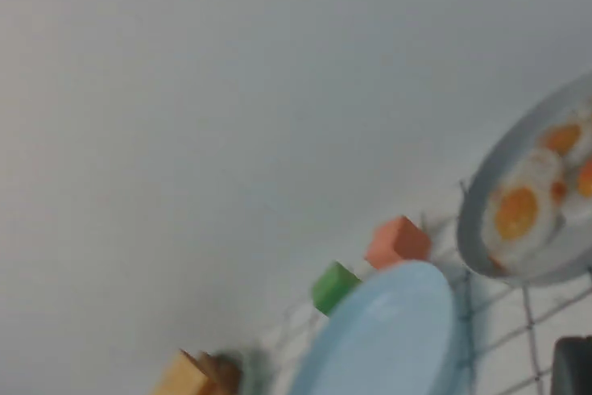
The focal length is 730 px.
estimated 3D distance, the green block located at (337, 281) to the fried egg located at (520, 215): 18.2 centimeters
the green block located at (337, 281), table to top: 3.8 centimeters
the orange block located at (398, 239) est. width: 5.0 centimeters
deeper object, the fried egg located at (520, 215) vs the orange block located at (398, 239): The orange block
